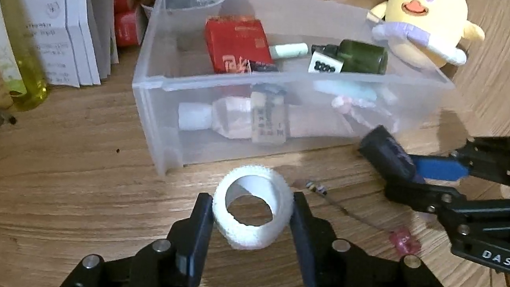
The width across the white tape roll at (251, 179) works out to 3.9 centimetres.
